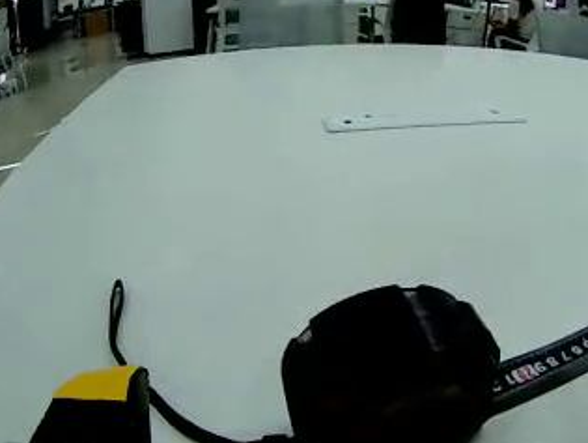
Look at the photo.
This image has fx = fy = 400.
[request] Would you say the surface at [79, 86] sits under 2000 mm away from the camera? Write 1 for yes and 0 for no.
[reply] 0
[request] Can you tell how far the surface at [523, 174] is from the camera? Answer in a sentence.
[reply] The surface at [523, 174] sits 359 mm from the camera.
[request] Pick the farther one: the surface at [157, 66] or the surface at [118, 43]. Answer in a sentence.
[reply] Of the surface at [157, 66] and the surface at [118, 43], the one farther from the camera is the surface at [118, 43].
